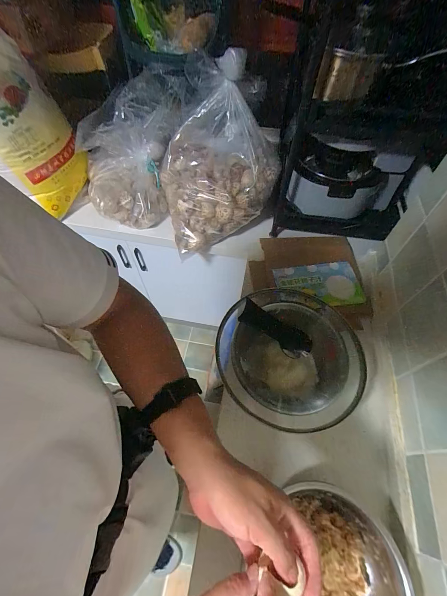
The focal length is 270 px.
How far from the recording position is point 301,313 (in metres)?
0.65

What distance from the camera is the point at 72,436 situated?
269 millimetres

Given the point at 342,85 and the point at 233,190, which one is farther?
the point at 233,190

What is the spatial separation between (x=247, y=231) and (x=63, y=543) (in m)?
0.83

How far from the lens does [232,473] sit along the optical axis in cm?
29.4

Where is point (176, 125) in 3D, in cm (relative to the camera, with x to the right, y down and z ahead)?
(-15.2, -55.9, 87.1)

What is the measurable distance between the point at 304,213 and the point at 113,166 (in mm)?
640

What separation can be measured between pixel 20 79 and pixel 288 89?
0.73 meters

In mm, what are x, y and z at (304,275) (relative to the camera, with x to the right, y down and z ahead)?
(244, -70, 818)

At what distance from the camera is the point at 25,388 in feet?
0.72

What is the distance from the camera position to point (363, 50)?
0.49m

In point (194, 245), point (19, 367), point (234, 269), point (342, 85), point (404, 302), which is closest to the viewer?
point (19, 367)

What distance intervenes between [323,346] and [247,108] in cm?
67.4

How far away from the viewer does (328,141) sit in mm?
687

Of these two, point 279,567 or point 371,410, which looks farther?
point 371,410

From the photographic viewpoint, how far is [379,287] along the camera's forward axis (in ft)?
2.47

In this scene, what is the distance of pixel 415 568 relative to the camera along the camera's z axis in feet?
1.58

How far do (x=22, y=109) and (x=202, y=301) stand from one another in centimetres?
89.1

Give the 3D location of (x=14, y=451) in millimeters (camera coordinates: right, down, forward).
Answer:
(-173, 127, 232)

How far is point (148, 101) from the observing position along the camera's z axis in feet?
2.86

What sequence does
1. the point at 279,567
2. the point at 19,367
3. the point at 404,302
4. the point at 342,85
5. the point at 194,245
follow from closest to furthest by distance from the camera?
the point at 19,367, the point at 279,567, the point at 342,85, the point at 404,302, the point at 194,245

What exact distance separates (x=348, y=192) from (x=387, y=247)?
0.19 meters
